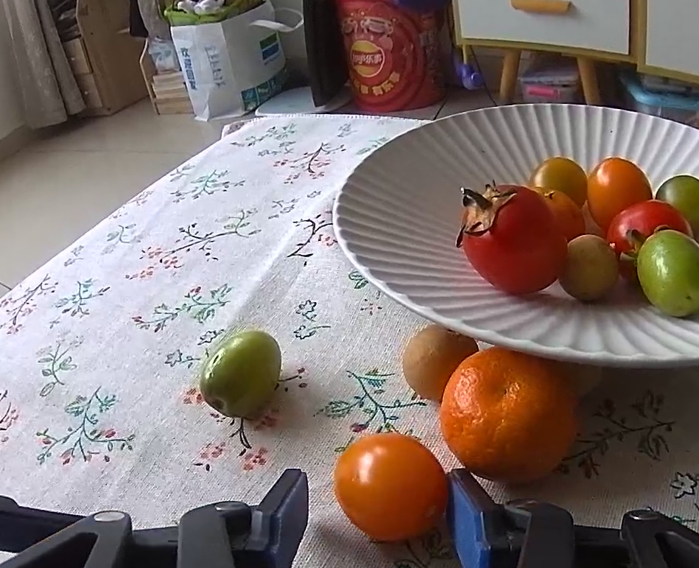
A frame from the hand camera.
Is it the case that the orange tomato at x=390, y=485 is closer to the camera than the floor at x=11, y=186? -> yes
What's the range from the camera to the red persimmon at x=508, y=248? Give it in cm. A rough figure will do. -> Roughly 17 centimetres from the viewpoint.
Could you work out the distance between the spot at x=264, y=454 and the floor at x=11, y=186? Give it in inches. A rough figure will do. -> 72 inches
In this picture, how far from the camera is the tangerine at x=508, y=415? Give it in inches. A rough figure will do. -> It's about 5 inches away.
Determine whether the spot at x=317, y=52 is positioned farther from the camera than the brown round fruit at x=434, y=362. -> yes
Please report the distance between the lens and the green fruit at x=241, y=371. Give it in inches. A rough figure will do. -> Depth: 7 inches.
